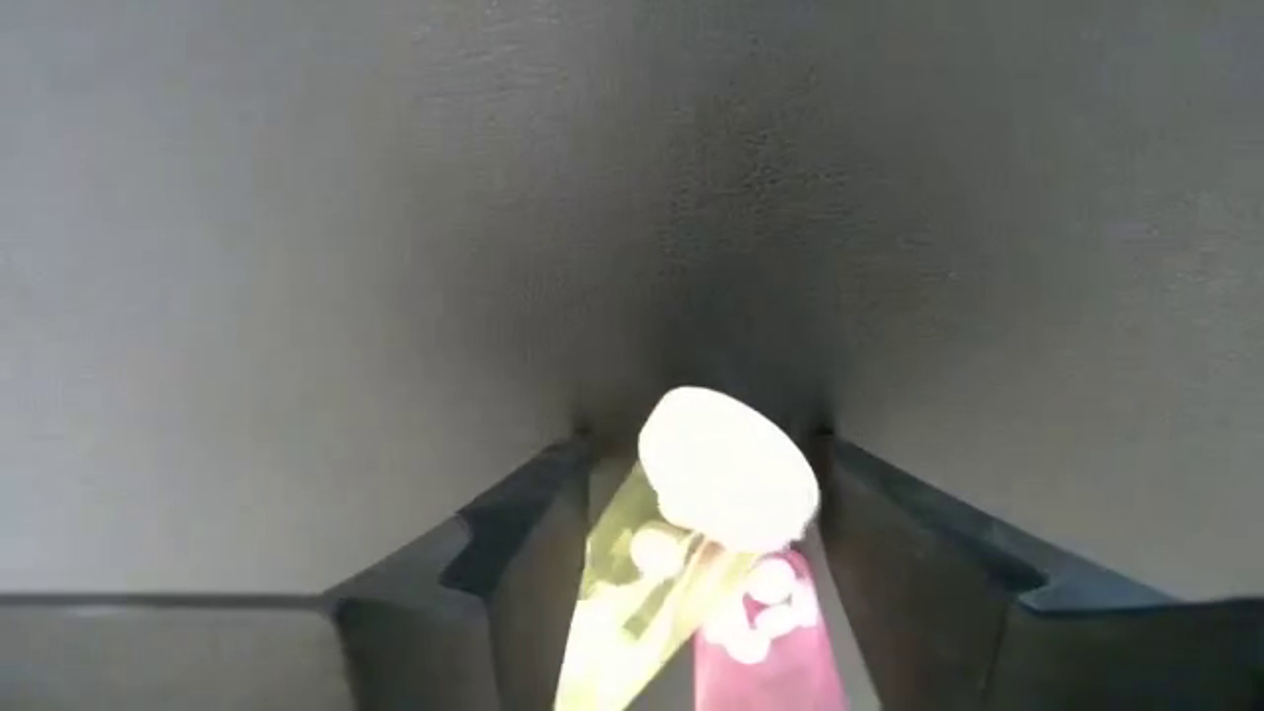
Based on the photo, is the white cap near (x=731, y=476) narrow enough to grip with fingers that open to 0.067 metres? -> Yes.
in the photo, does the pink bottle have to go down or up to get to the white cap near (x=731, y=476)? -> Up.
